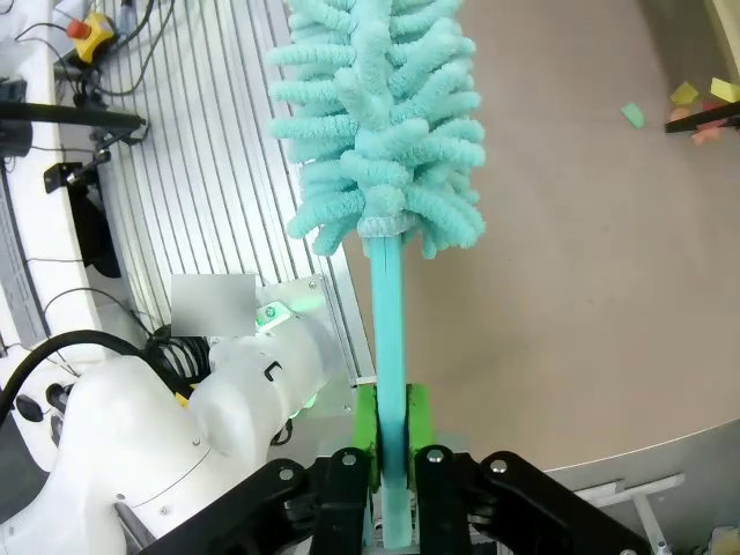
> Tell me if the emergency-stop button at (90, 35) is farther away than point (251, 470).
Yes
